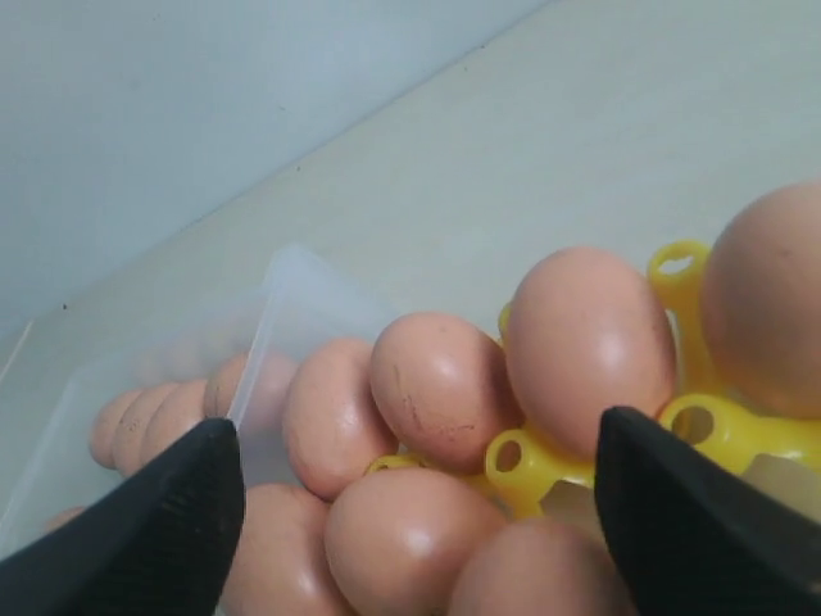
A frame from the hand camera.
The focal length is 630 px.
gap fingertips the tray eggs at (x=444, y=384): 2.3 inches
